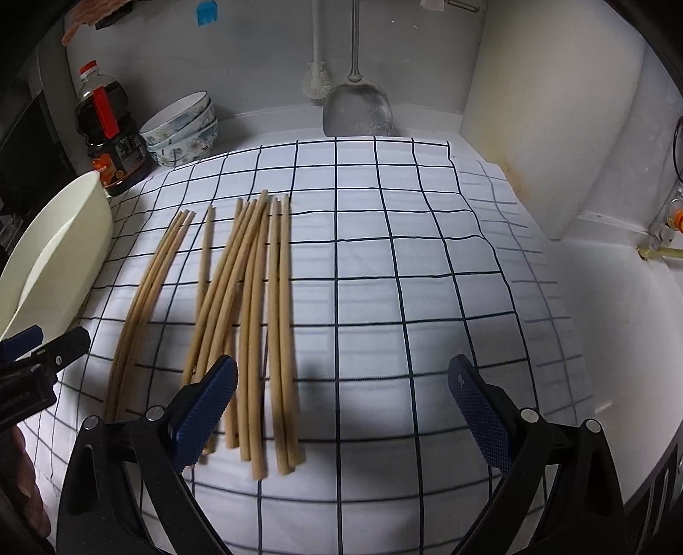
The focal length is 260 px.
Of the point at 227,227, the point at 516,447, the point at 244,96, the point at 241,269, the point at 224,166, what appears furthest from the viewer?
the point at 244,96

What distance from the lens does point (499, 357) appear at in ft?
0.53

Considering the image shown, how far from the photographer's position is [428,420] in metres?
0.14

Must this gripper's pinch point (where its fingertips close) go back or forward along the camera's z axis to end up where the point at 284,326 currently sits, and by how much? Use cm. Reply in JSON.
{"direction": "forward", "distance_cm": 4.6}

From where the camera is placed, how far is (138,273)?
20.8cm

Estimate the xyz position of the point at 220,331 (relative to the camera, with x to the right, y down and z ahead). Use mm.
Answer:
(-86, 28, 168)

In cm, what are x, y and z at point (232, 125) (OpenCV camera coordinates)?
(-18.5, -27.7, 34.7)

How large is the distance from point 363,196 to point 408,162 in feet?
0.26

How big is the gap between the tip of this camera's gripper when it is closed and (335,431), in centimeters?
4.8

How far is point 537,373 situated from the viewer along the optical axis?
0.15 metres

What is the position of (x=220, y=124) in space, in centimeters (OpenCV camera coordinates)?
(-20.6, -27.9, 34.0)

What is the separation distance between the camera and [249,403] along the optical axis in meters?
0.15

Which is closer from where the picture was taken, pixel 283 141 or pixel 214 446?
pixel 214 446

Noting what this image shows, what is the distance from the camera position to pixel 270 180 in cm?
27.3

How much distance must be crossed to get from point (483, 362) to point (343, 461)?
114 millimetres

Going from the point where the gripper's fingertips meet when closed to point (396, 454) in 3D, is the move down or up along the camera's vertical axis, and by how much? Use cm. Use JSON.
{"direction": "down", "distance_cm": 6.0}

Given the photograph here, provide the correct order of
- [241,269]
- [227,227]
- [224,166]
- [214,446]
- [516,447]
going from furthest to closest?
1. [224,166]
2. [227,227]
3. [241,269]
4. [214,446]
5. [516,447]

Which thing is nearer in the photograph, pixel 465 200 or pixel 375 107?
pixel 465 200

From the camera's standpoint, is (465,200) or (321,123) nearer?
(465,200)

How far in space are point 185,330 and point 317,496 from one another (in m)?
0.15

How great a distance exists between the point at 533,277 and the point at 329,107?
12.10 inches

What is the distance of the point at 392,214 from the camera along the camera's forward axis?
0.786ft

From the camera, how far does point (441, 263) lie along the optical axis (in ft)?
0.68

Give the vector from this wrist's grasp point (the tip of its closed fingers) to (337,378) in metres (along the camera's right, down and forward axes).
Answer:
(-0.005, 0.018, 0.031)

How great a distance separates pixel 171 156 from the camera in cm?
27.3

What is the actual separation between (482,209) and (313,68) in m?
0.31

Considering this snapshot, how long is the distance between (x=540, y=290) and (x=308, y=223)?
22.7 centimetres
